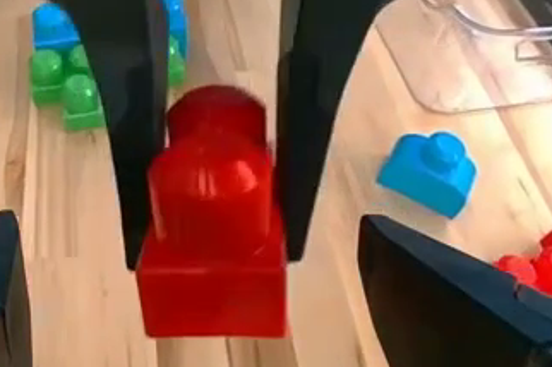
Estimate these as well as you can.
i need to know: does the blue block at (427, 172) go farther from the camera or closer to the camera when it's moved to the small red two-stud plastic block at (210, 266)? closer
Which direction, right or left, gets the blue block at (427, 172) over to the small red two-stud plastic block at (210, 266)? left
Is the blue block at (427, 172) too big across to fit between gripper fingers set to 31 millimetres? Yep.
